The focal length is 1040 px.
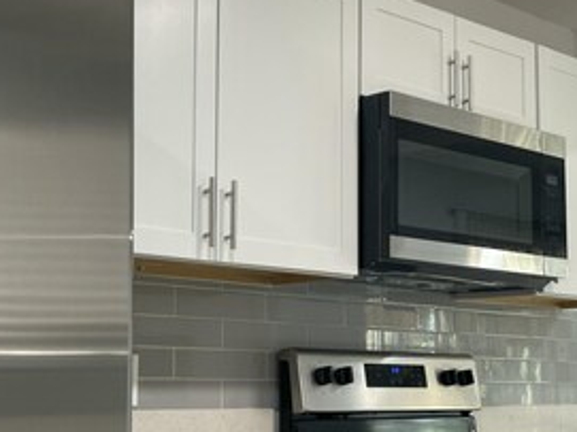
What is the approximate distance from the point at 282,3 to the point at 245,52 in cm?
18

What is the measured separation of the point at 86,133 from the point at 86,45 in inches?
5.0

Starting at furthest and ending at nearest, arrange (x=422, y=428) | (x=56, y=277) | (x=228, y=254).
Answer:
(x=422, y=428) > (x=228, y=254) > (x=56, y=277)

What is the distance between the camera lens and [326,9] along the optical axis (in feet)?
8.37

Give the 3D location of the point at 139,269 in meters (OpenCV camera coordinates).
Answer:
(-0.35, 0.12, 2.40)

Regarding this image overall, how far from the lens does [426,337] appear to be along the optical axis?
10.4 ft

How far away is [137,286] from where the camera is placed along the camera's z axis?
2492 millimetres

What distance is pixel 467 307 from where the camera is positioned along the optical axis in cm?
332

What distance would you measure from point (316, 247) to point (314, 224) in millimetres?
56

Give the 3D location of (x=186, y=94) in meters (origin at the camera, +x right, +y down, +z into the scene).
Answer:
(-0.22, -0.26, 2.23)

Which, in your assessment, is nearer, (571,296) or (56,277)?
(56,277)

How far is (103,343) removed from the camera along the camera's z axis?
4.68ft

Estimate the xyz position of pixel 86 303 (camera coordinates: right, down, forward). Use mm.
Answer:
(-277, 120, 1412)

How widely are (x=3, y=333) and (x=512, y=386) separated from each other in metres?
2.44

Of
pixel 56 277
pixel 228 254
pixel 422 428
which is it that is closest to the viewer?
pixel 56 277

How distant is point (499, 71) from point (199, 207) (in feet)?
3.91

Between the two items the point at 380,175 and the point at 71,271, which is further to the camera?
the point at 380,175

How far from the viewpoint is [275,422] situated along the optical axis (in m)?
2.71

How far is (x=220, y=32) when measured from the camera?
2312mm

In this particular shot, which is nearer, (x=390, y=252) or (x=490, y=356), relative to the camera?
(x=390, y=252)

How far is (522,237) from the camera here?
2.90 meters

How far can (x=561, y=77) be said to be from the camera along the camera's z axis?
325 centimetres

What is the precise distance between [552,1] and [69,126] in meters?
2.60
